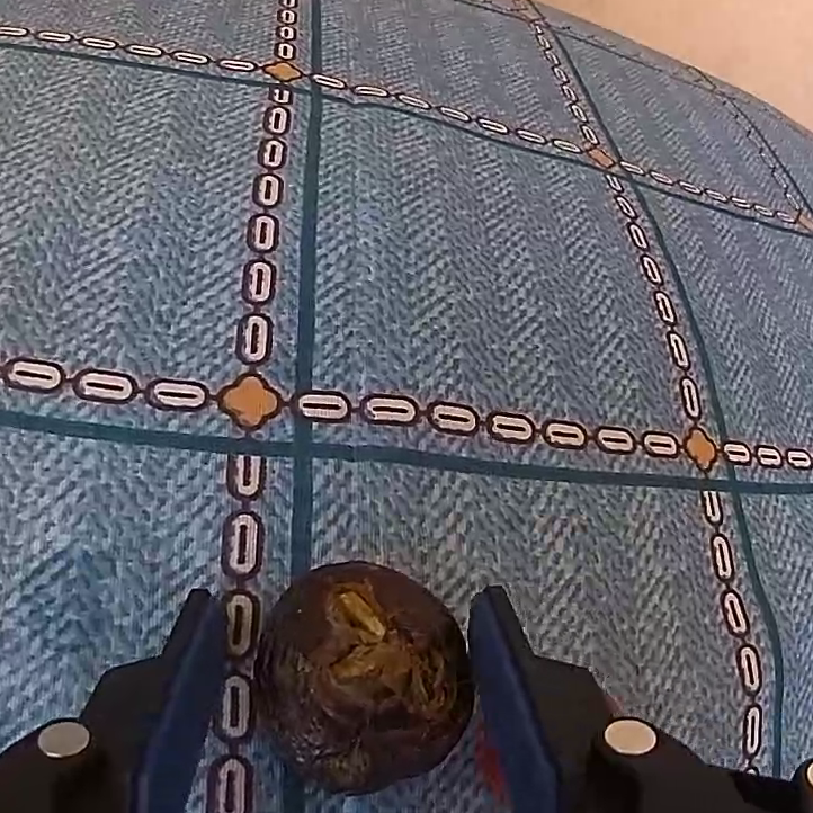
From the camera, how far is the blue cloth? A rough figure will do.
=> About 5 inches from the camera.
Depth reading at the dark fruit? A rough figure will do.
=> Roughly 4 inches from the viewpoint.
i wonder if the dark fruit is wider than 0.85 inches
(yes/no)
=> yes
